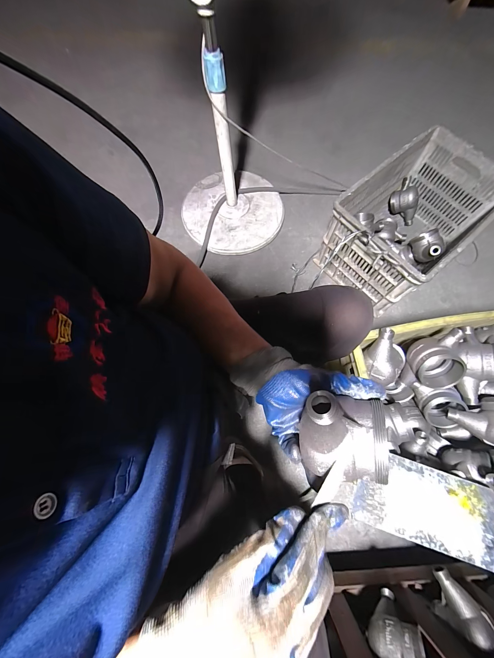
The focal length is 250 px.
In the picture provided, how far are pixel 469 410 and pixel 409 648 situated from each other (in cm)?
39.7

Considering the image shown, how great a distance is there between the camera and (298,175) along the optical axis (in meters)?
1.028

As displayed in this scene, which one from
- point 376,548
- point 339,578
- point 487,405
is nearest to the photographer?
point 487,405

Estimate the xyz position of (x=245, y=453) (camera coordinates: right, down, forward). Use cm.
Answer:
(0.0, 32.2, 63.3)

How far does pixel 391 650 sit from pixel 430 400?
0.410 m

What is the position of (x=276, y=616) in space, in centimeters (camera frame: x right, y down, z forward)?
(2.0, 18.5, 15.4)

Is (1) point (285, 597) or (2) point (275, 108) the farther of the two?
(2) point (275, 108)

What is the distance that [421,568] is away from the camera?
1.715 ft

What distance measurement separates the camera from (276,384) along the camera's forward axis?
27.6cm

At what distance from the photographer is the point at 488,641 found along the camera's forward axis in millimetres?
359

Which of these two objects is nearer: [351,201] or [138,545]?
[138,545]

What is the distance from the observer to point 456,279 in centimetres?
84.9

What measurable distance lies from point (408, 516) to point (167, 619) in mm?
404

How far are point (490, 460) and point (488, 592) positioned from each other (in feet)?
0.973

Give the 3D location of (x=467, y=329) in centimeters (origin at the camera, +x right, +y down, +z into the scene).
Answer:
(47.1, 0.1, 49.9)

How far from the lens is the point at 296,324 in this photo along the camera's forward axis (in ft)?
1.217

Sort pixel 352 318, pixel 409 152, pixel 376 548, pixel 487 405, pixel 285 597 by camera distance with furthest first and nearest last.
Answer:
pixel 409 152 → pixel 376 548 → pixel 487 405 → pixel 352 318 → pixel 285 597

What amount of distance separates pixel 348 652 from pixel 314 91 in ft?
5.488

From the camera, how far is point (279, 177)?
1.042 m

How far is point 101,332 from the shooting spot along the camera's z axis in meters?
0.157

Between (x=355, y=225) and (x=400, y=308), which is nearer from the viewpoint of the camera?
(x=355, y=225)

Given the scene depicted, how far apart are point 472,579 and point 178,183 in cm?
147.6

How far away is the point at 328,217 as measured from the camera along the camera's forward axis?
3.062ft
